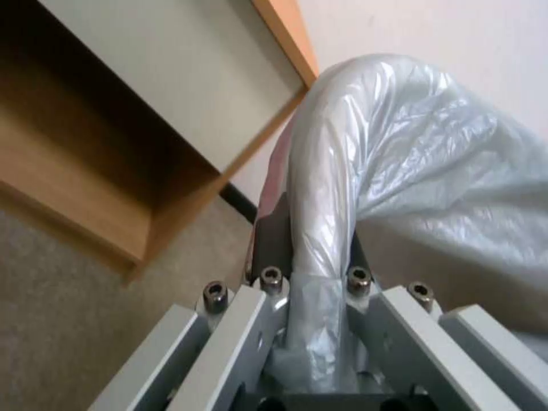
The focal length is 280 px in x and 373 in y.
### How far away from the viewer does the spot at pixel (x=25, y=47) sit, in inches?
Around 17.7 inches.

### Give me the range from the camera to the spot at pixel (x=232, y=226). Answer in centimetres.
It's about 83.0 centimetres away.

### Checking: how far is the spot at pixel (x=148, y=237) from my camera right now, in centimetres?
48.9 centimetres from the camera.

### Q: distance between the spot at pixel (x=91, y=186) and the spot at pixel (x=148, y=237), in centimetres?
That's roughly 10.8 centimetres.

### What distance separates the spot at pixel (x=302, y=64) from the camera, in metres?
Maybe 0.275 metres.

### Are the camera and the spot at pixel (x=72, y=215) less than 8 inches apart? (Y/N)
N

